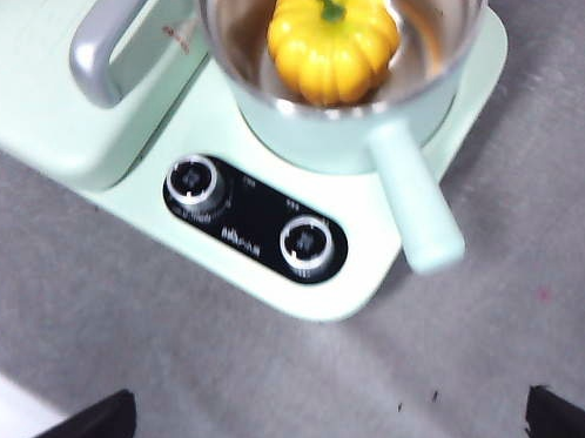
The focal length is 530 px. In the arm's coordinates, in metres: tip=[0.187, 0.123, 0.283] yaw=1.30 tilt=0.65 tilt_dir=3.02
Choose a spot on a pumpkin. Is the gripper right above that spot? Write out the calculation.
Pumpkin: pixel (333, 46)
Spot straight below the gripper: (370, 419)
Gap right in the picture ≈ -0.017 m
Gap up in the picture ≈ 0.213 m
Picture right, in the arm's axes = (cos(yaw), sin(yaw)) = (cos(1.30), sin(1.30)) = (0.267, 0.964)
Picture up, in the arm's axes = (-sin(yaw), cos(yaw)) = (-0.964, 0.267)
Move = gap right × picture right + gap up × picture up = -0.017 × (0.267, 0.964) + 0.213 × (-0.964, 0.267) = (-0.210, 0.040) m
Goal = tip + move = (0.187, 0.123) + (-0.210, 0.040) = (-0.023, 0.163) m
Distance to move = √((-0.210)² + 0.040²) = 0.214 m
Lined up (within 0.02 m)? 0.214 ≥ 0.02, so no
